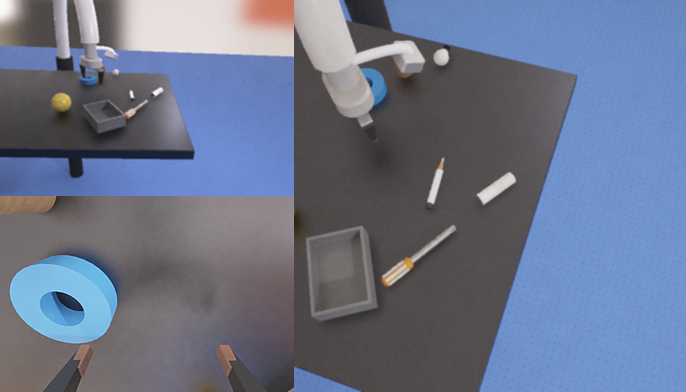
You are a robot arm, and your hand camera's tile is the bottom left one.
For alignment with the roll of tape seen at (49, 306), how much vertical motion in the tool frame does the gripper need? I need it in millimetres. Leave out the unit. Positive means up.
Answer: +27
Compared with the jaws, is the roll of tape seen at (49, 306) on the left or the right?
Answer: left
How much farther forward along the tool axis is the roll of tape seen at (49, 306) than the fingertips? I need it in millimetres. Leave out the unit.
Answer: 17
